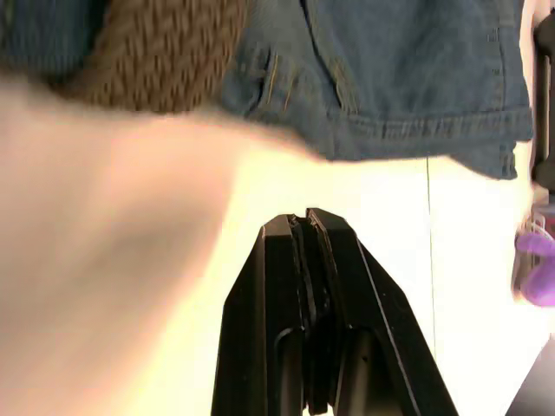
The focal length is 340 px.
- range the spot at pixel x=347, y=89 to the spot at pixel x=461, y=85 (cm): 9
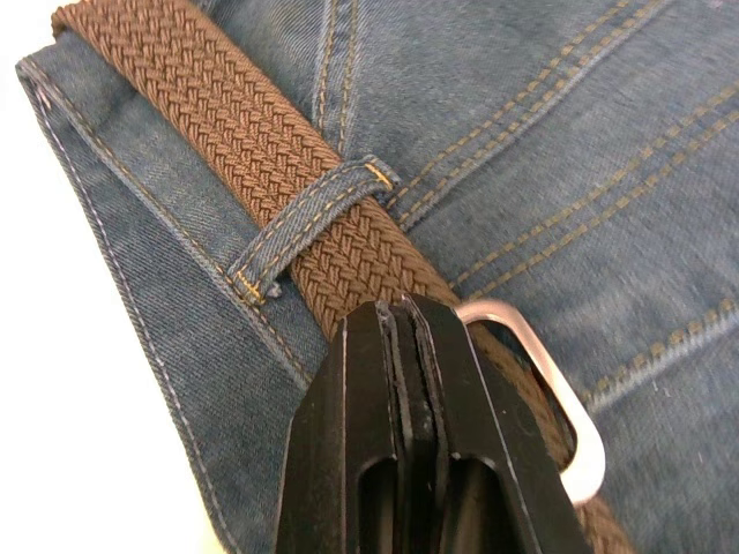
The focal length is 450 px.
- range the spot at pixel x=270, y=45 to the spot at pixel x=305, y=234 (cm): 6
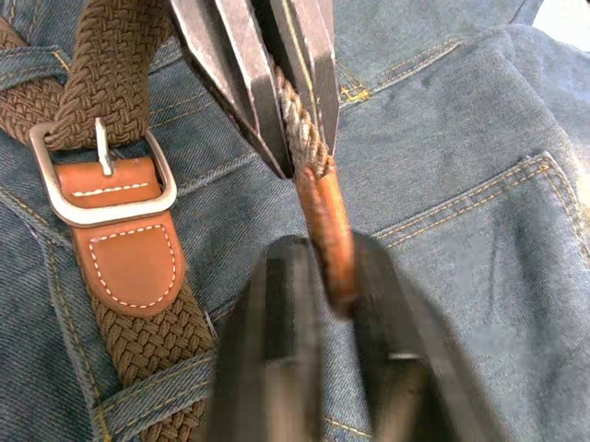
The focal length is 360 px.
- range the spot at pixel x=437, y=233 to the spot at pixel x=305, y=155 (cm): 12
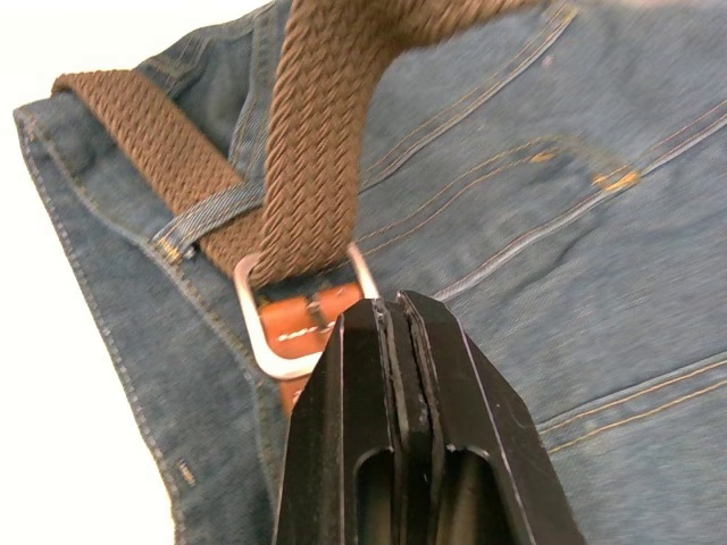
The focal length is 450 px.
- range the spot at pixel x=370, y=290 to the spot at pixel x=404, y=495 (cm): 6
